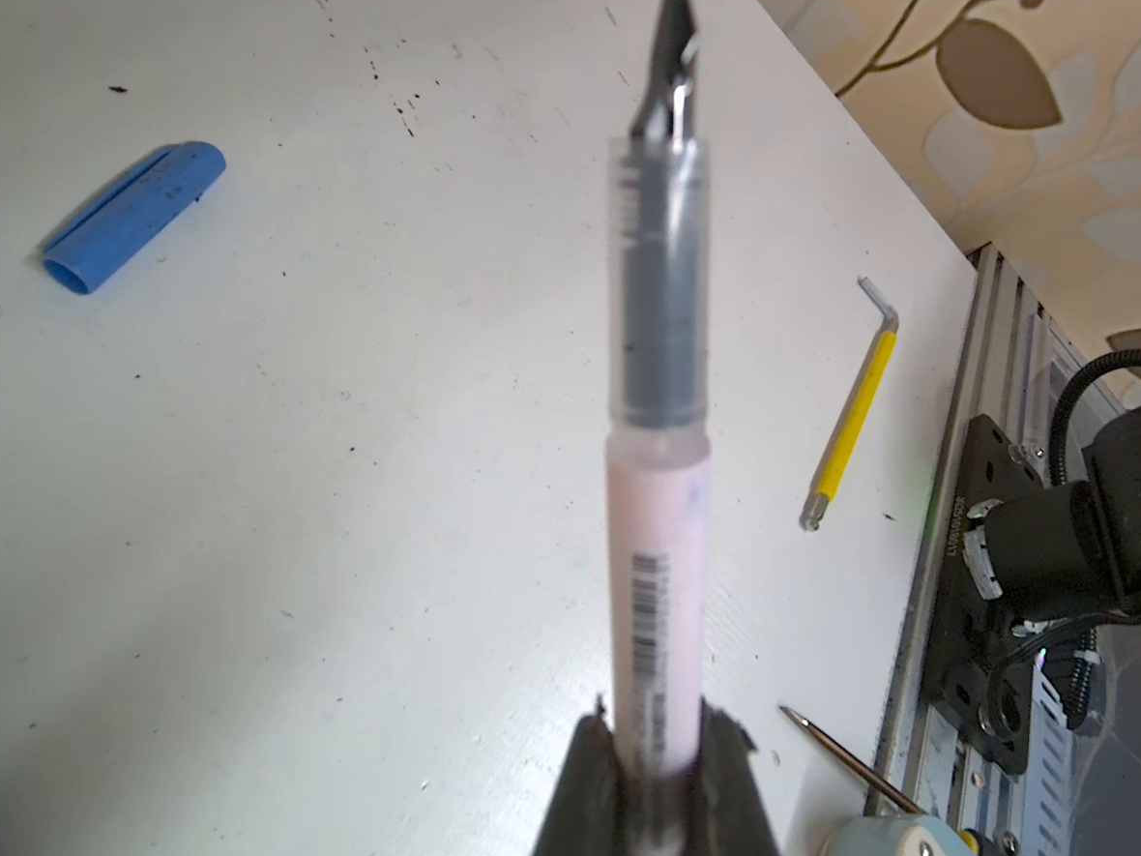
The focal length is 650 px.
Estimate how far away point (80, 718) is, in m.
0.151
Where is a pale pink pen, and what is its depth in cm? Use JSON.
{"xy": [661, 190], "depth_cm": 6.0}
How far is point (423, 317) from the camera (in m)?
0.239
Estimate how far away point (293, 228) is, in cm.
22.3
